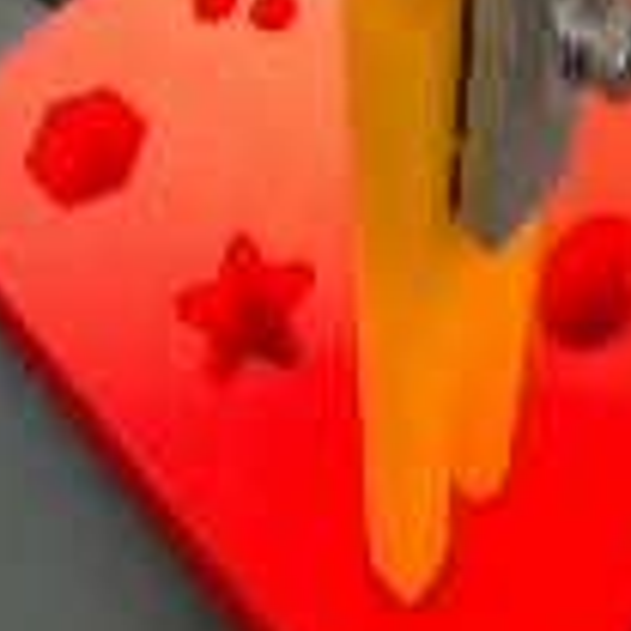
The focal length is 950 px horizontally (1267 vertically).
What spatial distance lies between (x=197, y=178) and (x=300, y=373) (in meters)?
0.060

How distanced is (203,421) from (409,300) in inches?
4.33

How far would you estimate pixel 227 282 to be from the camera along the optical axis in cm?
26.7

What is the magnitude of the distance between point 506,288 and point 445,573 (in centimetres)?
6.9

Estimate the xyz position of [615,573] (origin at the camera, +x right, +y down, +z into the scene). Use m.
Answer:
(0.070, 0.045, 0.217)

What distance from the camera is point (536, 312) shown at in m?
0.251

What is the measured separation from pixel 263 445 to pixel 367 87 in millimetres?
127

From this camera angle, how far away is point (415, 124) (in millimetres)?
122

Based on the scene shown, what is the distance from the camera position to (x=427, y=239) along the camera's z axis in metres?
0.139

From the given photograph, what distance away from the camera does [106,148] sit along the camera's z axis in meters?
0.311

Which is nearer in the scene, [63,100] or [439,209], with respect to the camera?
[439,209]

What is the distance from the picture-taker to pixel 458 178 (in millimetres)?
137

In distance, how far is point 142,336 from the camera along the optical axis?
10.17 inches

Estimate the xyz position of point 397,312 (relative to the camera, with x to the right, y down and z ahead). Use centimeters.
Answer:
(1.3, 0.0, 15.0)

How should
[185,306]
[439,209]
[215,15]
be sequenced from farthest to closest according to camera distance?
[215,15]
[185,306]
[439,209]

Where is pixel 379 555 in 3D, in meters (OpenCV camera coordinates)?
(0.014, 0.040, 0.210)

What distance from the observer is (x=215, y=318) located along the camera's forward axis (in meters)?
0.269

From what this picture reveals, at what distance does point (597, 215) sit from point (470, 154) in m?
0.149

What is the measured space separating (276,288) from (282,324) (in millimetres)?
12

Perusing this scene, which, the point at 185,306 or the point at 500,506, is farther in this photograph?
the point at 185,306

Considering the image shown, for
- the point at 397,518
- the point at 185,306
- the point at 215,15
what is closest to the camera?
the point at 397,518

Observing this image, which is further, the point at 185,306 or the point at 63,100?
the point at 63,100

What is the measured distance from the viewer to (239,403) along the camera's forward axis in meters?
0.247
